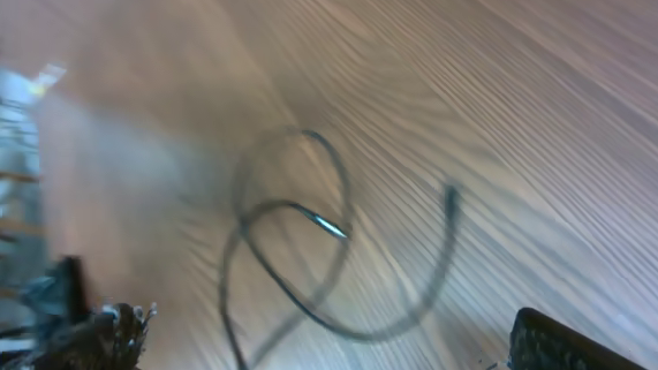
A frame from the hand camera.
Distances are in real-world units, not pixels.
I'm wondering how far point (439, 197) is from point (74, 159).
roughly 580 mm
Is it the case that point (647, 129) is closer to the camera than point (31, 186)?
yes
Which object has the greater depth, point (74, 159) or point (444, 95)?
point (74, 159)
What is the distance between the camera and point (617, 166)?
roughly 266 mm
